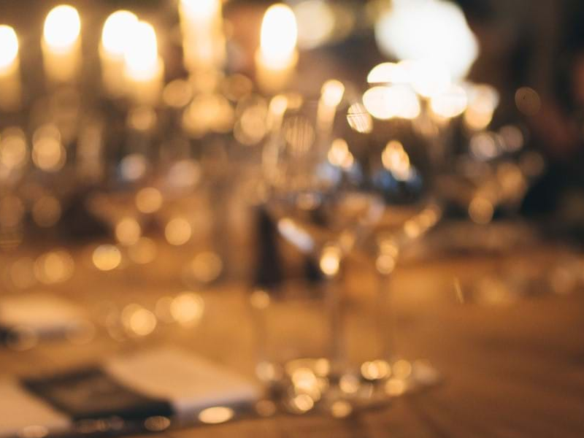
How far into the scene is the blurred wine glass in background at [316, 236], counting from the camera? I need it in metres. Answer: 1.089
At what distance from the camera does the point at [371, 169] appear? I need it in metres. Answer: 1.064
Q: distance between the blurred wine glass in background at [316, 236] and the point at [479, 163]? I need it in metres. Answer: 0.511
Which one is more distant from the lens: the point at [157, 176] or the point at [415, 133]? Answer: point at [157, 176]
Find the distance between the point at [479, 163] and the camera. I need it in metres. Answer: 1.568
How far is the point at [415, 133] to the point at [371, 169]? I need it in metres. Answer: 0.039
